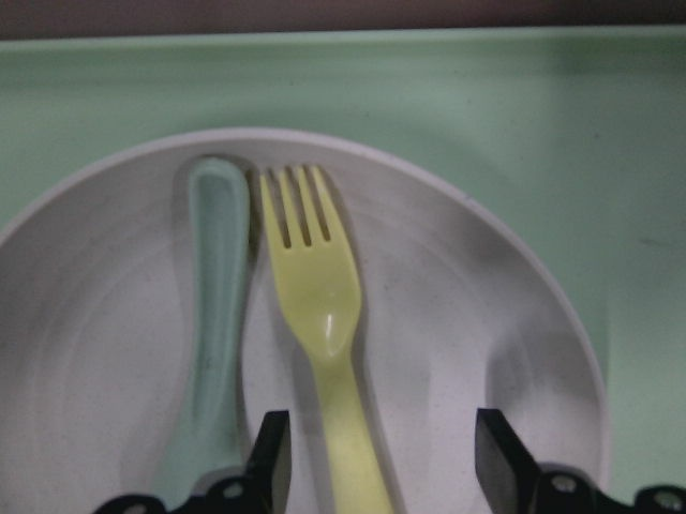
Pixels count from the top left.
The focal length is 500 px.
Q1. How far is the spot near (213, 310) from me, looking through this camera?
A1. 15.1 cm

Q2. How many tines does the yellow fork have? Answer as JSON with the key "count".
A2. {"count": 4}

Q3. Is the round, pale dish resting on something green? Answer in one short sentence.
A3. Yes, the dish is resting on a pale green surface.

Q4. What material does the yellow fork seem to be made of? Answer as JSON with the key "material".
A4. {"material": "plastic"}

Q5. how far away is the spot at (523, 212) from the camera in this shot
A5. 15.4 cm

